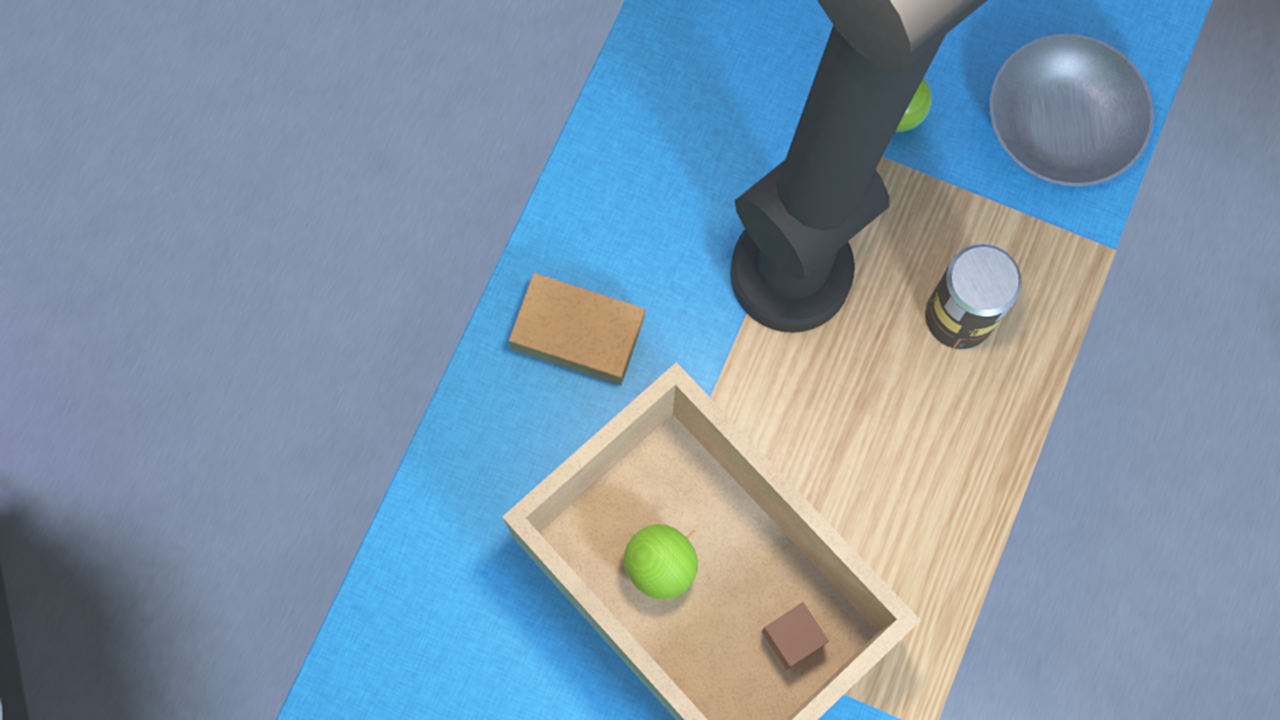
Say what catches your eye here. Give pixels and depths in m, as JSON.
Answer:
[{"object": "box", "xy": [577, 328], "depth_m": 1.533}, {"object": "can", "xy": [973, 296], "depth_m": 1.448}]

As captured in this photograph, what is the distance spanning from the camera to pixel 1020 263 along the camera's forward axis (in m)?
1.583

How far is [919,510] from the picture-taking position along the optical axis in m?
1.523

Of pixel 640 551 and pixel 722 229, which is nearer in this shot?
pixel 640 551

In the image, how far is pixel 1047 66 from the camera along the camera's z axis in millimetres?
1620

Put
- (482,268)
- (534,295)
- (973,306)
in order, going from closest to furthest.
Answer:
(973,306) < (534,295) < (482,268)

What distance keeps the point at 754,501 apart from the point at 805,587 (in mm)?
91

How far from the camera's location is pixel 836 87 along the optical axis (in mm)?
1078

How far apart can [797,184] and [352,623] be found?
1.899 ft

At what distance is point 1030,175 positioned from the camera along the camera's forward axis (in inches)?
63.29

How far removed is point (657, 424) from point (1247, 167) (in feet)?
4.462

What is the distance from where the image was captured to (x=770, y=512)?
1499 mm

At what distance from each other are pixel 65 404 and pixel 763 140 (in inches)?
49.55

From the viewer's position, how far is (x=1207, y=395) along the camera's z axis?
2.400 meters

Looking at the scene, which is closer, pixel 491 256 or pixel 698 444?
pixel 698 444

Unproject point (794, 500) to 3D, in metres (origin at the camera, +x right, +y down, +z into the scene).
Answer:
(0.131, 0.119, 1.404)

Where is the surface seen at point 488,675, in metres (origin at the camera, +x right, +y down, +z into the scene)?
(-0.136, 0.283, 1.487)

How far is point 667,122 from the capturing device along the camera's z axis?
5.318ft
